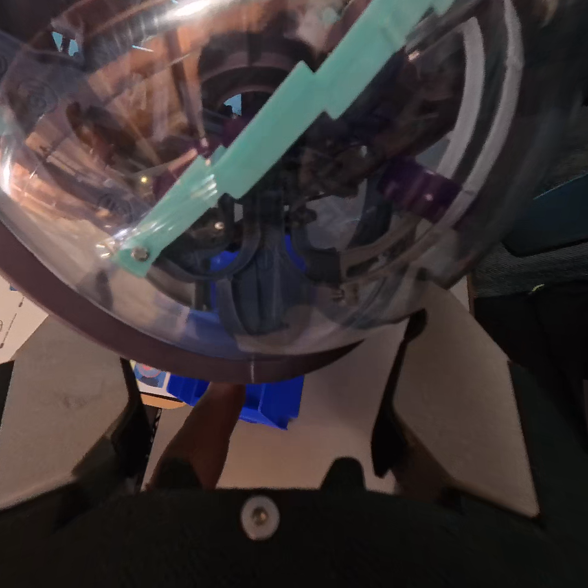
Input: Say whether the surface at (417, 163) sits closer to the lens than the blue bin seen at (266, 404) does.
Output: yes
Input: How do the stepped mint-green strip seen at (296, 108) and the surface at (243, 370) compare, which is closer to the camera?
Output: the stepped mint-green strip seen at (296, 108)
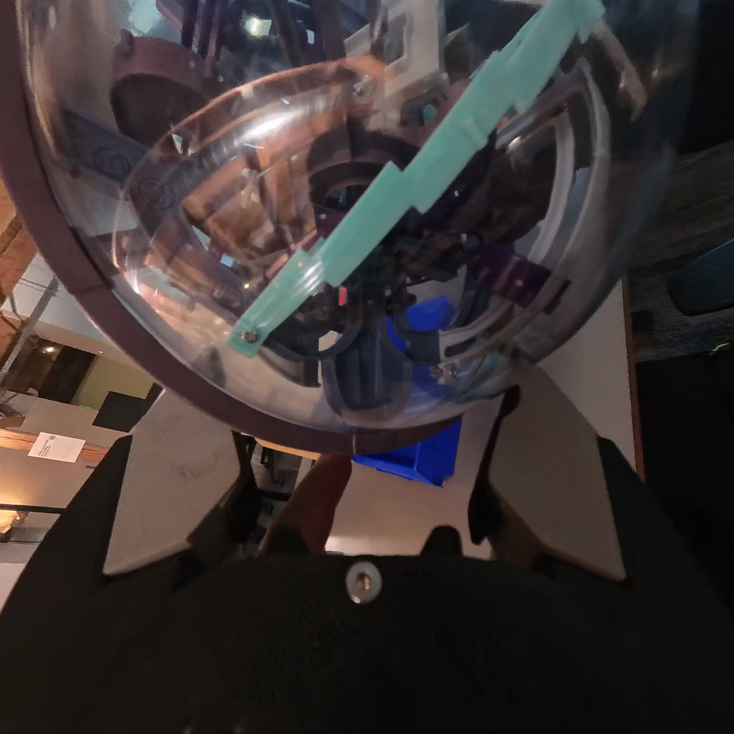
Input: Say whether the desk seen at (397, 516) sits closer to the lens than the surface at (402, 434) does.
Output: no
Input: How do the surface at (423, 70) and the surface at (645, 280) compare, which is closer to the camera?
Output: the surface at (423, 70)
